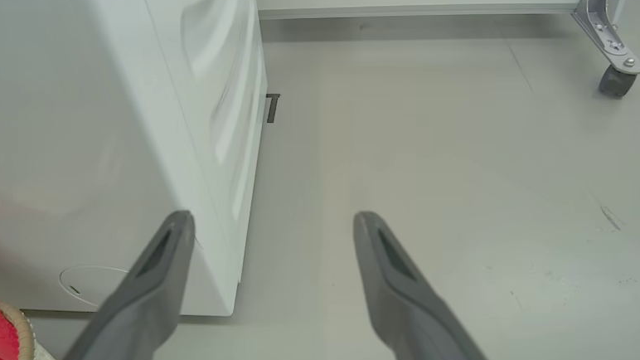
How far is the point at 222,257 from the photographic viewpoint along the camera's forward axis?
14.55 inches

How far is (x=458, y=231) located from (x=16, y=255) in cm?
47.0

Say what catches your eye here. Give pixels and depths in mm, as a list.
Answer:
- caster (616, 80): 671 mm

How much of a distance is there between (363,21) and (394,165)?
40.8 cm

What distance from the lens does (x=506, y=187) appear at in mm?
562

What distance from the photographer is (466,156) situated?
0.602 m

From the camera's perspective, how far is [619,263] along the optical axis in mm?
489

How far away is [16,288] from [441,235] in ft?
1.538

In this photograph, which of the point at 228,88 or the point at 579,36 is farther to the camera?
the point at 579,36

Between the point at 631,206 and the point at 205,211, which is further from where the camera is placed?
the point at 631,206

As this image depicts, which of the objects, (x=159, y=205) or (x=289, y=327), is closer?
(x=159, y=205)

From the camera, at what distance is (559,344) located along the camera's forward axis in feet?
1.391

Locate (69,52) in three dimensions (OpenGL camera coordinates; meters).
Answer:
(-0.118, 0.061, -0.176)

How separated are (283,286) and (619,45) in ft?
2.102

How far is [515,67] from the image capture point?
74.6 cm

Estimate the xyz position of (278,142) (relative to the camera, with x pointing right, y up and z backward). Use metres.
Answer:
(-0.063, 0.057, -0.619)

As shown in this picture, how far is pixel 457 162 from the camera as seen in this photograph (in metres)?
0.593

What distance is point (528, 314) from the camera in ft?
1.459
